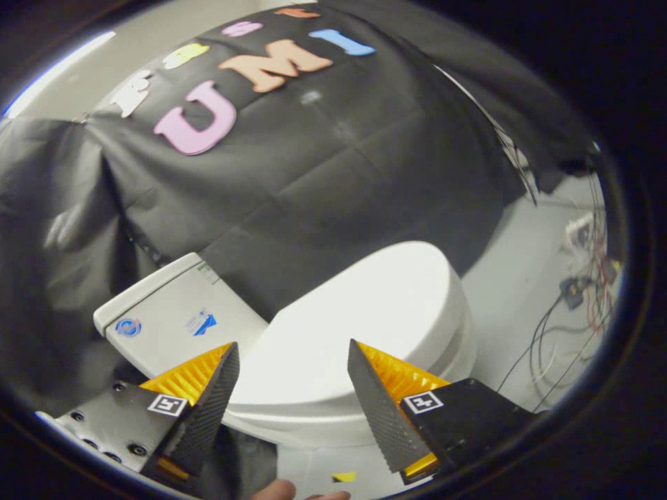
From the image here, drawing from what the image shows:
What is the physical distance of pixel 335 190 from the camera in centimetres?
67.1

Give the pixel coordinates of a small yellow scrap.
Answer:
[344, 476]

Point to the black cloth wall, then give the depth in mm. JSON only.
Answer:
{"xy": [299, 187], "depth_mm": 662}

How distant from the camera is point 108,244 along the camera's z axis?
1.561 feet

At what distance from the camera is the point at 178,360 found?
0.954ft

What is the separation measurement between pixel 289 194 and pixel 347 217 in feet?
0.629

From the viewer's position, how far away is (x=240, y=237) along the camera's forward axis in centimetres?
68.4

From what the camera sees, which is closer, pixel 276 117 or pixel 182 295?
pixel 182 295

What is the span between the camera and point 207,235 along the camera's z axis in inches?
26.50

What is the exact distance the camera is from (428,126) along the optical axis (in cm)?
64.1

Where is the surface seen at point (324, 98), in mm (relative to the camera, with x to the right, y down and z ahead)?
(-4, -576, 598)

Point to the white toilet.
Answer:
(458, 347)

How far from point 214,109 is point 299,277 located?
2.456 ft

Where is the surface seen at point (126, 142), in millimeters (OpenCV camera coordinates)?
(-858, -573, 560)

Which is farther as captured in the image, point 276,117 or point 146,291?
point 276,117

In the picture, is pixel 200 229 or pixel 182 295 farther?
pixel 200 229

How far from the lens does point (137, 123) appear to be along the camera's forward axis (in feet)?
1.774

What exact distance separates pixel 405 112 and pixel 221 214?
0.753 m

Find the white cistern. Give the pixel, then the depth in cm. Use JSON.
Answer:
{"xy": [180, 312], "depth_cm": 36.2}

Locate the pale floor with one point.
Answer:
(507, 291)

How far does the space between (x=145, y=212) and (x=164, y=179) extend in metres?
0.162

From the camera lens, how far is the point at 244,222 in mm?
675
